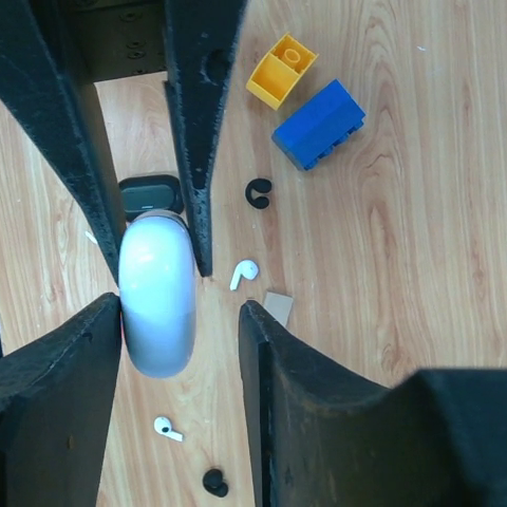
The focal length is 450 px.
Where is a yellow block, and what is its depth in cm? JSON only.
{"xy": [286, 60], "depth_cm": 35.3}
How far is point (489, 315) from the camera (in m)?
0.397
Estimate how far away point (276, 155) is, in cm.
40.0
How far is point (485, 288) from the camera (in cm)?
39.6
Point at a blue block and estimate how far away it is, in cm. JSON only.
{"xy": [321, 126], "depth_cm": 36.4}
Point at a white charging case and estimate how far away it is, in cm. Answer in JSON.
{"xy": [156, 261], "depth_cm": 13.5}
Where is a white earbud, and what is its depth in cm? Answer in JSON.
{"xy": [246, 268], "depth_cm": 40.2}
